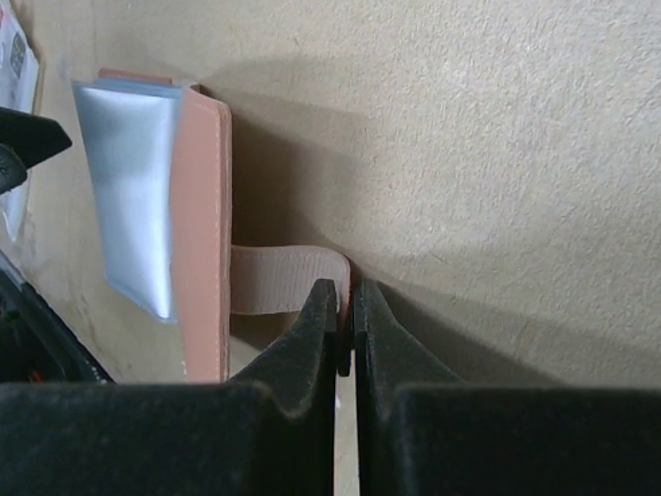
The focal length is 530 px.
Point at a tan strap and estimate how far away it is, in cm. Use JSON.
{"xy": [283, 280], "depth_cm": 16.4}
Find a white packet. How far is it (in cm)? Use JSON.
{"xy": [15, 67], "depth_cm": 34.1}
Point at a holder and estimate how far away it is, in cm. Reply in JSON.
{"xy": [203, 215], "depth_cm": 16.0}
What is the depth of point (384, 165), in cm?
14.1
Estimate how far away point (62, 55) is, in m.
0.296
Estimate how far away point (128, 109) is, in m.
0.204
